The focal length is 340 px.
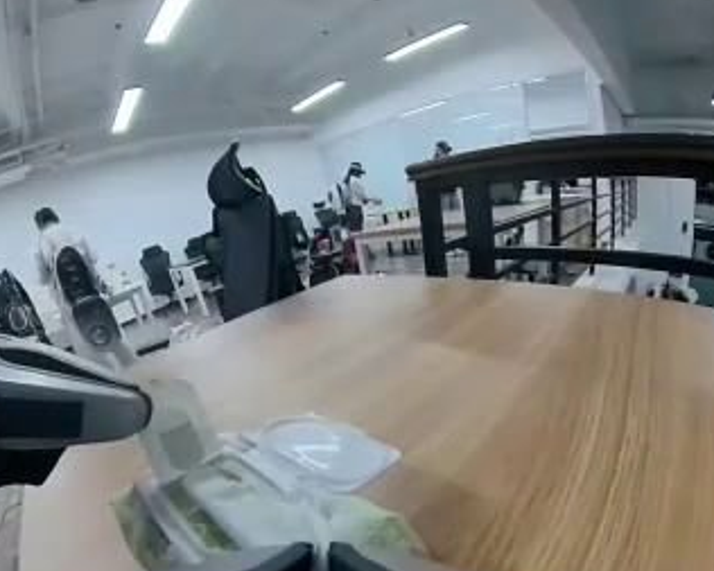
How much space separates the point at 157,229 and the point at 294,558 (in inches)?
238.49

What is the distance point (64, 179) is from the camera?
13.817ft

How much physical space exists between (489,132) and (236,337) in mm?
5350

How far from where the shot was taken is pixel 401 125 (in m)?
5.51

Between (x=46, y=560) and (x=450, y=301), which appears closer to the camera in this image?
(x=46, y=560)

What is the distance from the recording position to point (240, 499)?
12.8cm

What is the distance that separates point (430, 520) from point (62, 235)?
2931 millimetres

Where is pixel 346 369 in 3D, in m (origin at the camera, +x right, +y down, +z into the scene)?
(-0.011, 0.099, 0.398)

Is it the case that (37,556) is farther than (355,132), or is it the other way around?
(355,132)

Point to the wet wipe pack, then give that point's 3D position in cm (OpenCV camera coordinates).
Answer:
(236, 502), at (-5.4, 9.6, 12.6)

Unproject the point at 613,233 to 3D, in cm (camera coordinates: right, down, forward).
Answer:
(307.6, -76.7, 379.3)

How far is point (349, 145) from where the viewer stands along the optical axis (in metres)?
6.00

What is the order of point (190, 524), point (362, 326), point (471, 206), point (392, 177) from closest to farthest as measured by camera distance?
point (190, 524) → point (362, 326) → point (471, 206) → point (392, 177)

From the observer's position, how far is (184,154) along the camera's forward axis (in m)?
5.37

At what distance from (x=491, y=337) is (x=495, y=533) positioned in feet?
0.95

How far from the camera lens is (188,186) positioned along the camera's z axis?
5427 mm

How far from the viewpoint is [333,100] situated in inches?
235.21

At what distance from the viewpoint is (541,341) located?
383 mm
